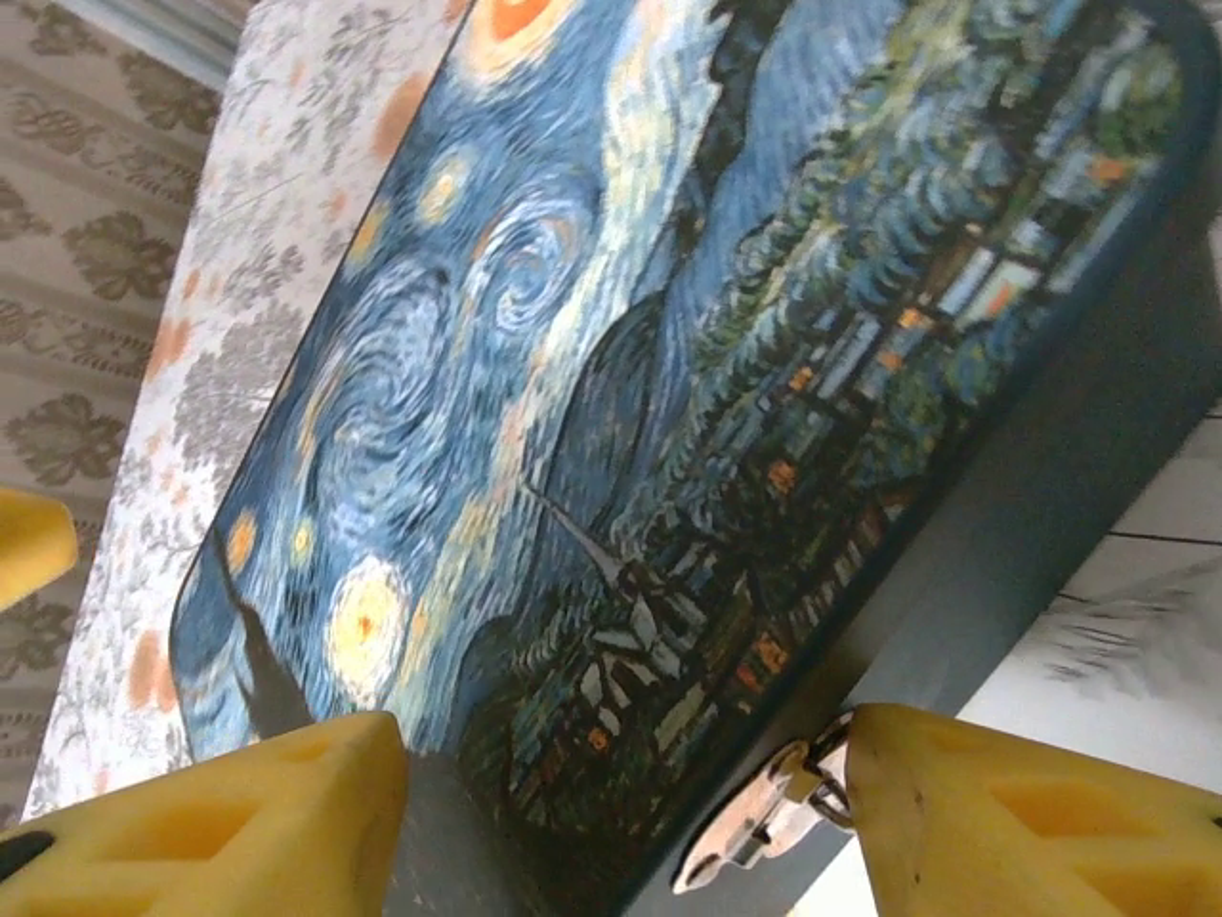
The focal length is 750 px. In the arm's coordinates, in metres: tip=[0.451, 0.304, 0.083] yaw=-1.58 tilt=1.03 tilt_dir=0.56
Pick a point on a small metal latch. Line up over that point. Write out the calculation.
Small metal latch: at (768, 826)
Spot straight below the gripper: (626, 742)
Gap right in the image: about 0.012 m
Gap up in the image: about -0.010 m
Image right, in the arm's axes = (cos(yaw), sin(yaw)) = (cos(-1.58), sin(-1.58)) = (-0.009, -1.000)
Image up, in the arm's axes = (-sin(yaw), cos(yaw)) = (1.000, -0.009)
Move = gap right * image right + gap up * image up = 0.012 * (-0.009, -1.000) + (-0.010) * (1.000, -0.009) = (-0.010, -0.012) m
Goal = tip + move = (0.451, 0.304) + (-0.010, -0.012) = (0.441, 0.292) m
Distance to move = sqrt((-0.010)^2 + (-0.012)^2) = 0.016 m
Lined up before moving (within 0.02 m)? 0.016 < 0.02, so yes
